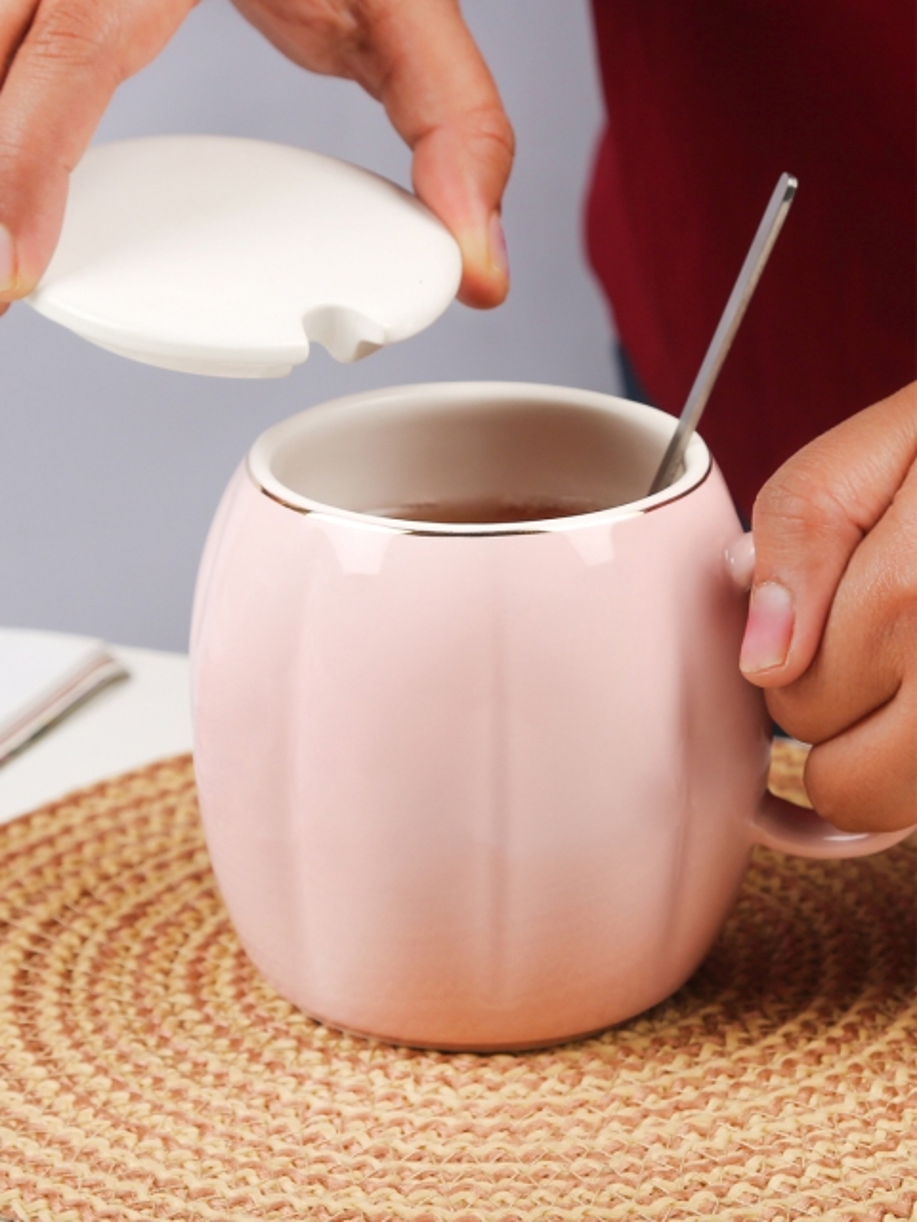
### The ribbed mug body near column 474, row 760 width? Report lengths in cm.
9.5 cm

